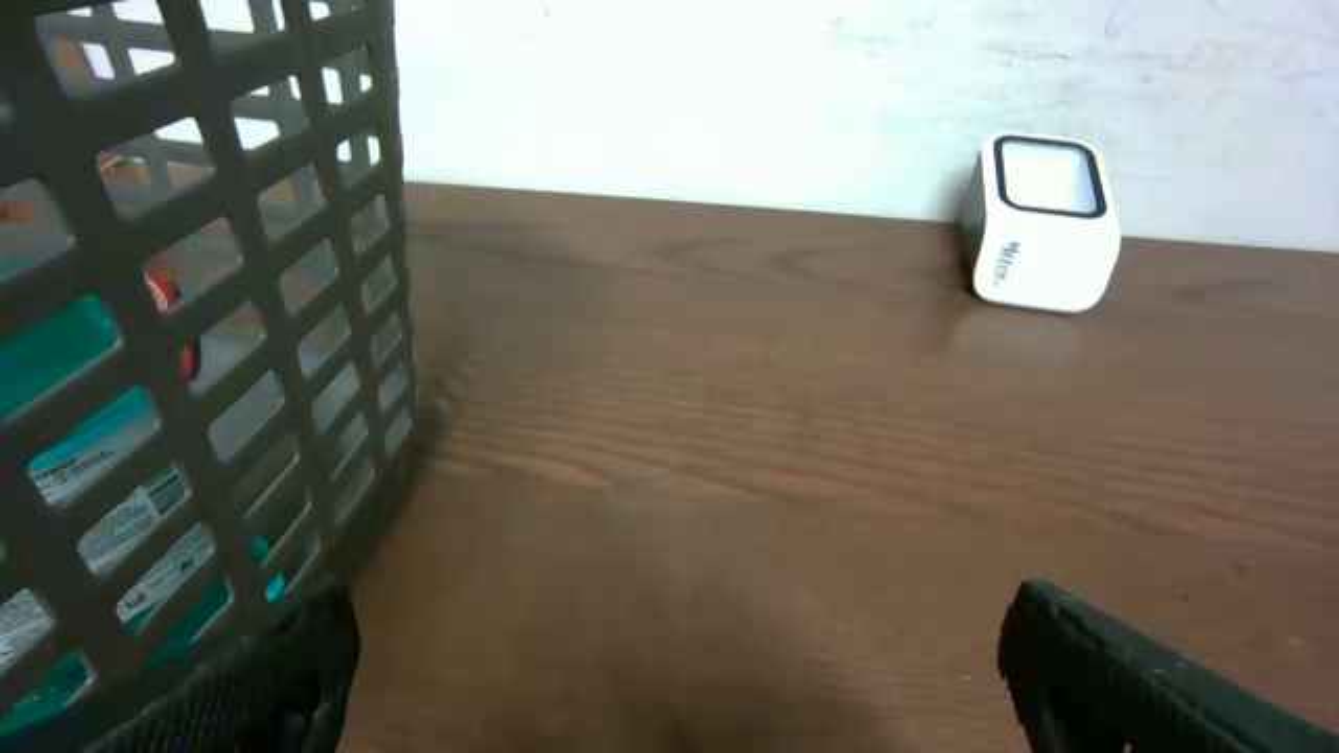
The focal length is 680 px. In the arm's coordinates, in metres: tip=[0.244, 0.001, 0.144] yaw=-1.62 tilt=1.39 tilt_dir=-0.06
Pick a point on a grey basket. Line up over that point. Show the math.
Grey basket: pixel (160, 201)
Going straight down, the gripper lands: below the picture
Offset right in the picture ≈ -0.109 m
Offset up in the picture ≈ 0.080 m
Picture right, in the arm's axes = (cos(yaw), sin(yaw)) = (cos(-1.62), sin(-1.62)) = (-0.049, -0.999)
Picture up, in the arm's axes = (-sin(yaw), cos(yaw)) = (0.999, -0.049)
Move = offset right × picture right + offset up × picture up = -0.109 × (-0.049, -0.999) + 0.080 × (0.999, -0.049) = (0.085, 0.105) m
Goal = tip + move = (0.244, 0.001) + (0.085, 0.105) = (0.329, 0.106) m
Length of the move = √(0.085² + 0.105²) = 0.135 m
Lined up before the move (within 0.02 m)? 0.135 ≥ 0.02, so no
